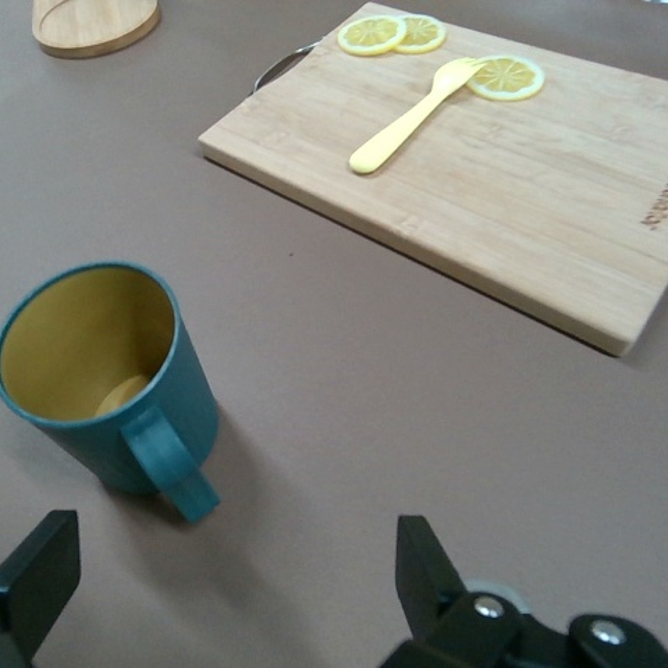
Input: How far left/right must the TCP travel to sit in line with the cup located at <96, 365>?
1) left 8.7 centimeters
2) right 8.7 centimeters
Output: 1
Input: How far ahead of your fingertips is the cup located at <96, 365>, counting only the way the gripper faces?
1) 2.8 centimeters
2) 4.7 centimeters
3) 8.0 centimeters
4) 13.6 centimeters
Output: 4
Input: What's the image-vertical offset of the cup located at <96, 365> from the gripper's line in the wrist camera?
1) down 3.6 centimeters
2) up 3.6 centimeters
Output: 2
